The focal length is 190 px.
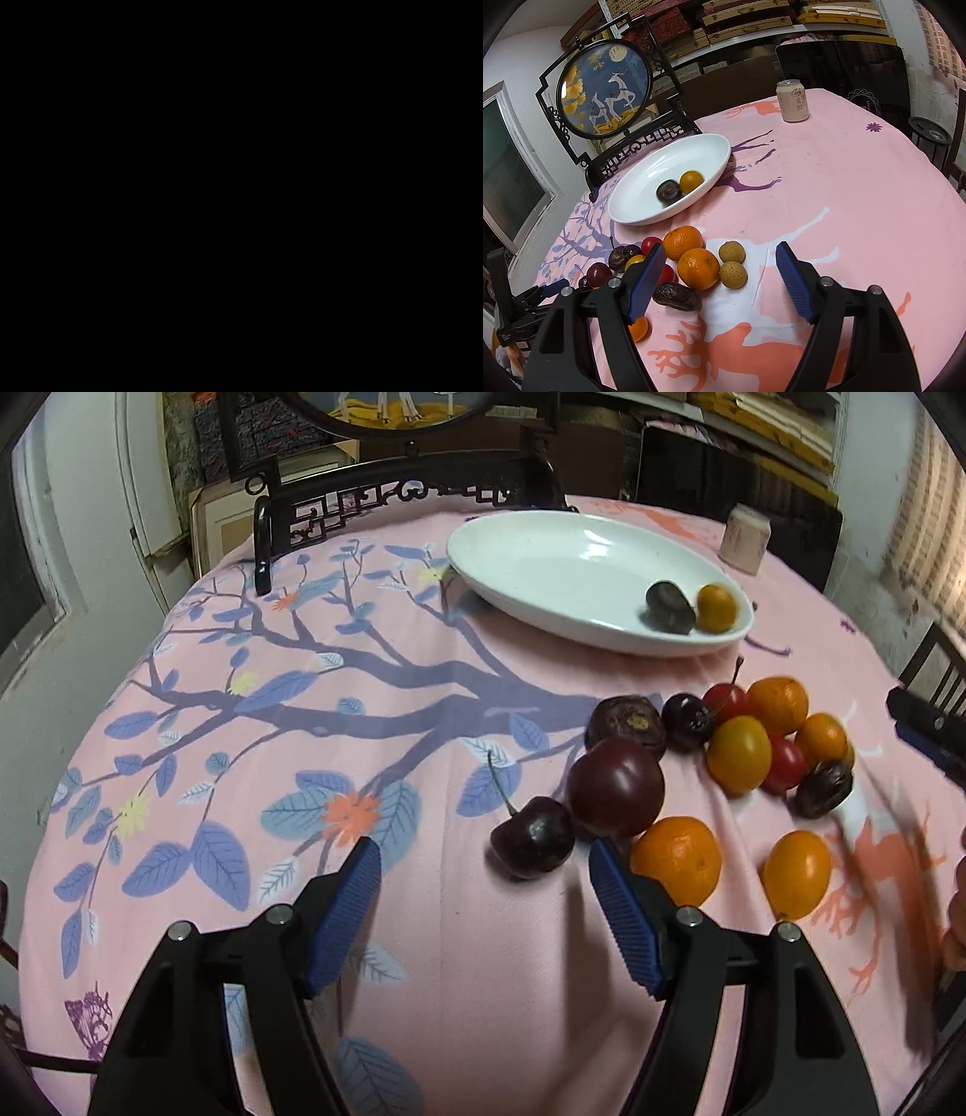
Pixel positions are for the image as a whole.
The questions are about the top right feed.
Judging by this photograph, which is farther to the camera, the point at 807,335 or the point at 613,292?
the point at 807,335

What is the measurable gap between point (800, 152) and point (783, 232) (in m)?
0.15

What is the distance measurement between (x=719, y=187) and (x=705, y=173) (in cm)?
5.3

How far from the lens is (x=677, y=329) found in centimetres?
14.1

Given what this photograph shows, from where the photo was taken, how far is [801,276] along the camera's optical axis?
0.08m

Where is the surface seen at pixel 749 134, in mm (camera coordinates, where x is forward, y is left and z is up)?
(383, -60, 135)

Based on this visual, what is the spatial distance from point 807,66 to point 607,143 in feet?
5.06

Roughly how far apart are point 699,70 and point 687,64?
0.10 m

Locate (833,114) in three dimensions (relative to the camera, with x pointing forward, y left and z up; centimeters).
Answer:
(33.2, -25.0, 18.5)

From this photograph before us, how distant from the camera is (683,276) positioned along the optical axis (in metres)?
0.16

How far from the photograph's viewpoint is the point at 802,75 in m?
0.83

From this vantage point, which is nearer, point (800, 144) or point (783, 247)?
point (783, 247)

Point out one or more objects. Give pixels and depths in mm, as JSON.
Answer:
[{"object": "framed deer screen", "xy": [604, 87], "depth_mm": 375}, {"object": "dark plum", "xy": [669, 190], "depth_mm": 276}, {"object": "drink can", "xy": [793, 101], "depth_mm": 330}, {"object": "small yellow-orange fruit", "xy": [691, 181], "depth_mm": 269}, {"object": "date", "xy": [676, 295], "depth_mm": 139}, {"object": "white plate", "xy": [652, 169], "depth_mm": 409}]

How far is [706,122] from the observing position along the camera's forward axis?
56.8cm

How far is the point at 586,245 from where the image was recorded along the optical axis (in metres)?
0.31

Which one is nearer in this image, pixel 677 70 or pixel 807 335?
pixel 807 335

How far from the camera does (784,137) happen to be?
0.33 m

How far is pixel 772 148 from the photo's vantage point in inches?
12.15
